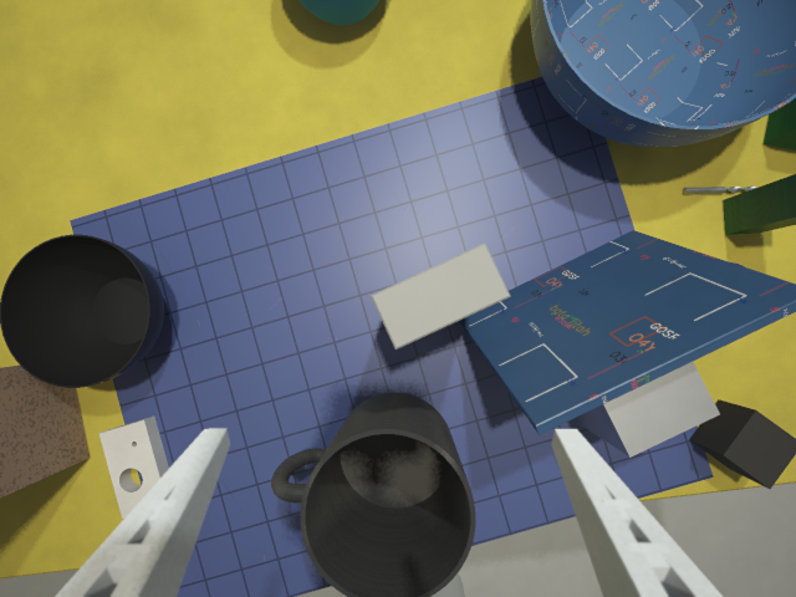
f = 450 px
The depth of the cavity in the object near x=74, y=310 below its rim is 5 cm.
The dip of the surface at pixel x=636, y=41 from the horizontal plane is 0 degrees.
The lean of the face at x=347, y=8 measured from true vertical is 9 degrees.
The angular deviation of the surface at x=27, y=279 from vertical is 10 degrees.
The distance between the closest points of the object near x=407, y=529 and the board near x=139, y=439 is 11 cm.
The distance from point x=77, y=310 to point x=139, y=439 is 11 cm.
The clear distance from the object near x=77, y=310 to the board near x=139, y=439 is 4 cm.
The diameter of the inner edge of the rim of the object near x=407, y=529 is 9 cm.
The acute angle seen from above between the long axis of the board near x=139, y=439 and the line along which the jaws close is 73 degrees.
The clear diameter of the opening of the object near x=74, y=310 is 10 cm.
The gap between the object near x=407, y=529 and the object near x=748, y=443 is 18 cm.
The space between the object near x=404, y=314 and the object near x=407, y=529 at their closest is 4 cm.
